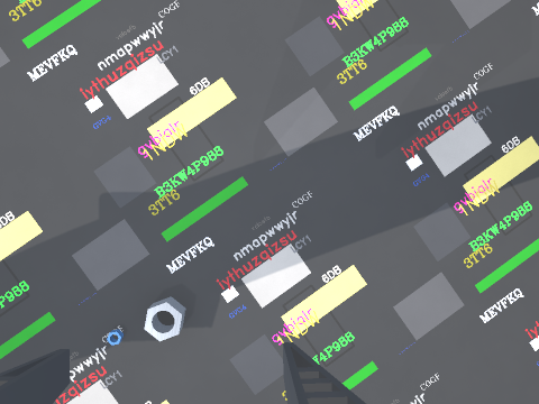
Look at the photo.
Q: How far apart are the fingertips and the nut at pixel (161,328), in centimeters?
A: ~12.6 centimeters
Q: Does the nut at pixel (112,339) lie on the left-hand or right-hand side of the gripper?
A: Left
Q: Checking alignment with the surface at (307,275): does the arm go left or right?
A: Right
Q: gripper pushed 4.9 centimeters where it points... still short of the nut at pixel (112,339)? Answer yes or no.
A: Yes
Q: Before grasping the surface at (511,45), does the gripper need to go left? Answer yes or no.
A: No
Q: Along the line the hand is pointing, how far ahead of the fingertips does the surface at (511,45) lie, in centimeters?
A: ~12.7 centimeters
